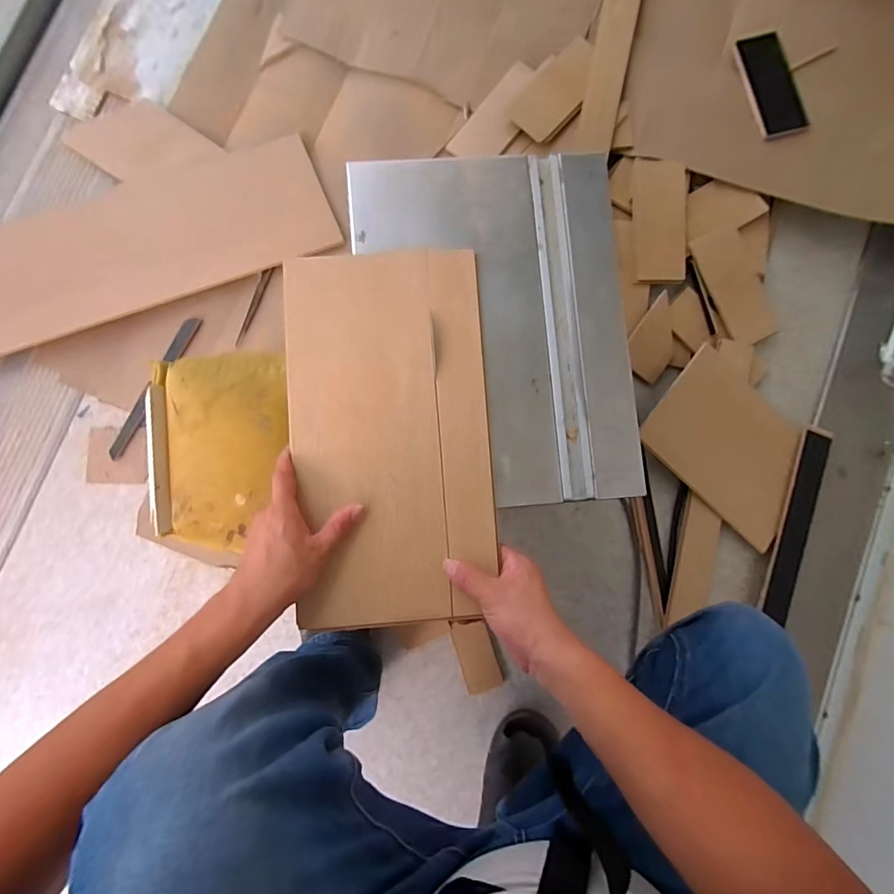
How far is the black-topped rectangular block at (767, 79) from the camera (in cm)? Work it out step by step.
Endpoints: (753, 35), (787, 134)
True span ≈ 19.3 cm
Span in pixels = √((787 - 753)² + (134 - 35)²) = 105 px
Focal length ≈ 450 px
Depth = focal length × true span / span in pixels = 450 × 19.3 / 105 = 82.7 cm
